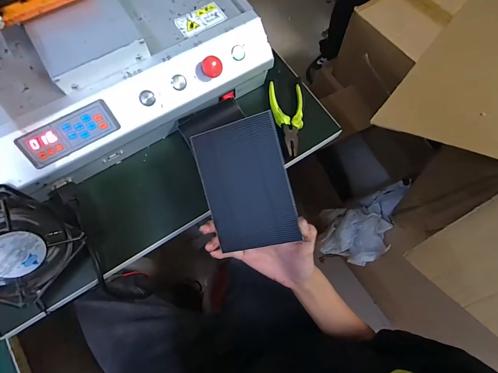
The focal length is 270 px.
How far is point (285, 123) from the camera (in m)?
0.456
